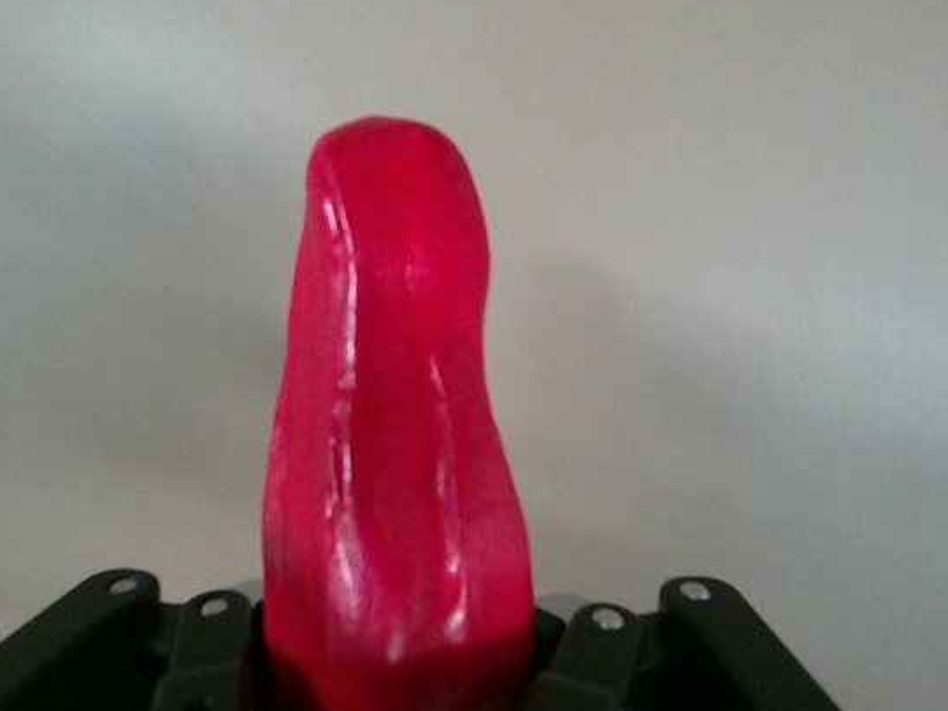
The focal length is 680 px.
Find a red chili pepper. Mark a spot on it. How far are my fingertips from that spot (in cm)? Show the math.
Where the fingertips would meet: at (407, 579), depth ≈ 16.4 cm
Red chili pepper: at (399, 590), depth ≈ 10.0 cm
Ahead = object depth − fingertip depth = 10.0 − 16.4 = -6.4 cm
Right of the fingertips ≈ 0.3 cm
Down from the fingertips ≈ -2.3 cm
Straight-line distance = √(ahead² + right² + down²) = √((-6.4)² + 0.3² + (-2.3)²) = 6.8 cm
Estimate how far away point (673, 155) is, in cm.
24.0
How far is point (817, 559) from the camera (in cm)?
25.1
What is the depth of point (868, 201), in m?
0.24
